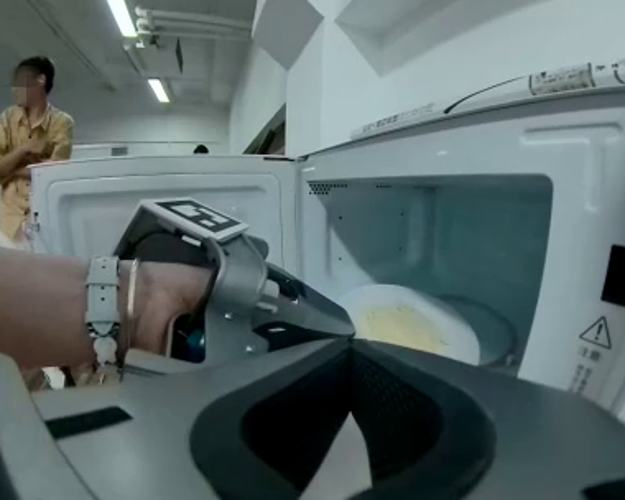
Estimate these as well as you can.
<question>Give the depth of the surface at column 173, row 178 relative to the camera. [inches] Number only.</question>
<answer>10.7</answer>
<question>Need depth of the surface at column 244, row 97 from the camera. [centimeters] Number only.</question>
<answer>260.6</answer>
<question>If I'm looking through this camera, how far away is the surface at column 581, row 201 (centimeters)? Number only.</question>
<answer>5.8</answer>
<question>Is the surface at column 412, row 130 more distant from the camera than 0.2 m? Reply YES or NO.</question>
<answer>NO</answer>
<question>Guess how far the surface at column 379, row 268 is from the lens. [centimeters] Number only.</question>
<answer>41.3</answer>
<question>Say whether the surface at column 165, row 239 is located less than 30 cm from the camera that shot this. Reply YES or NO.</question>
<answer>YES</answer>
